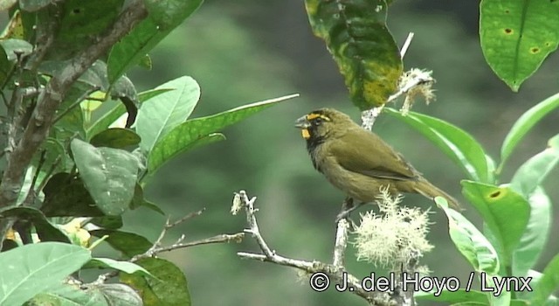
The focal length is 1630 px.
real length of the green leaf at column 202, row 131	0.093 m.
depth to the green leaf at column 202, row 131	0.934 m.
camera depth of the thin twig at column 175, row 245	0.922 m.
